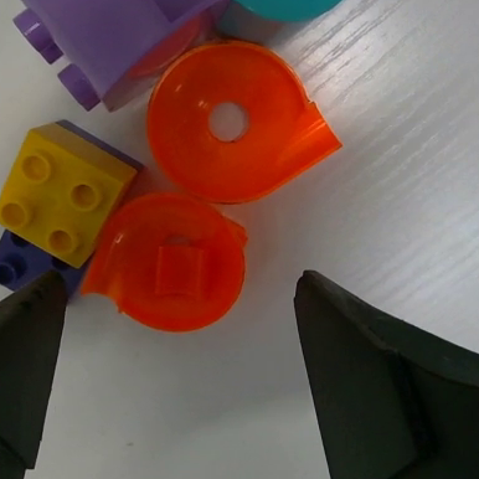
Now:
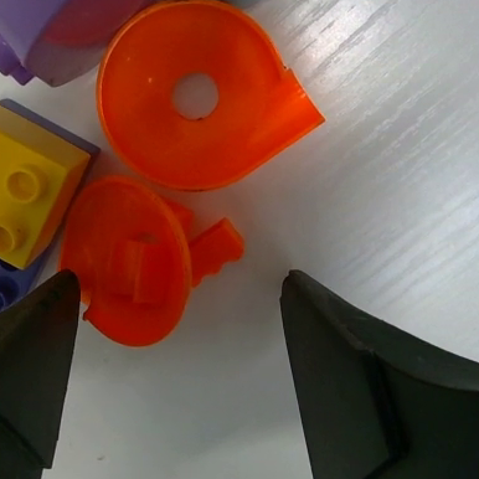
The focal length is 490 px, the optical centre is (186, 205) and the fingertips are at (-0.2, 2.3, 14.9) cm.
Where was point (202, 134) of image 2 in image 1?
[234, 154]
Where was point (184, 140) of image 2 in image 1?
[218, 159]
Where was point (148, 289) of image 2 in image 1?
[183, 286]
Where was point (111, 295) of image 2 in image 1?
[151, 291]
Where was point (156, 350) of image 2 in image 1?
[185, 339]
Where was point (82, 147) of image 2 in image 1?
[130, 163]
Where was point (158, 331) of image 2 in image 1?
[191, 322]
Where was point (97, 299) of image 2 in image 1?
[135, 295]
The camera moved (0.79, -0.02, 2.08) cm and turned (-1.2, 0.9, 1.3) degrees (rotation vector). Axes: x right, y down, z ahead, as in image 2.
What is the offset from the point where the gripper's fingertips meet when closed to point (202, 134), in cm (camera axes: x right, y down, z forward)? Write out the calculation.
In image 1: (234, 154)
Lens distortion: small
Corrected for the turn = (234, 154) rotated by (1.2, -0.9, -1.3) degrees = (225, 143)
Shift in x = 225 - 202 = 23 px
Pixels from centre = 225 - 186 = 39 px
Depth = (focal length × move right - pixels from centre × move ahead) / shift = (490 × 0.79 - 39 × 2.08) / 23 = (387.1 - 81.12) / 23 = 305.98 / 23 = 13.3 cm
Right of the camera = (x - centre x) × depth / focal length = (202 - 186) × 13.3 / 490 = 0.4 cm
Down from the camera = (y - centre y) × depth / focal length = (134 - 205) × 13.3 / 490 = -1.9 cm
Offset = (right, down, depth) - fingertips = (0.4, -1.9, 13.3) - (-0.2, 2.3, 14.9) = (0.6, -4.2, -1.6) cm
Between the fingers? no
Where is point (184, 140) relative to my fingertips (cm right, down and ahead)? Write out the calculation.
In image 1: (218, 159)
Lens distortion: small
Corrected for the turn = (218, 159) rotated by (1.2, -0.9, -1.3) degrees = (209, 148)
Shift in x = 209 - 184 = 25 px
Pixels from centre = 209 - 186 = 23 px
Depth = (focal length × move right - pixels from centre × move ahead) / shift = (490 × 0.79 - 23 × 2.08) / 25 = (387.1 - 47.84) / 25 = 339.26 / 25 = 13.6 cm
Right of the camera = (x - centre x) × depth / focal length = (184 - 186) × 13.6 / 490 = -0.1 cm
Down from the camera = (y - centre y) × depth / focal length = (140 - 205) × 13.6 / 490 = -1.8 cm
Offset = (right, down, depth) - fingertips = (-0.1, -1.8, 13.6) - (-0.2, 2.3, 14.9) = (0.1, -4.1, -1.3) cm
Between the fingers? no
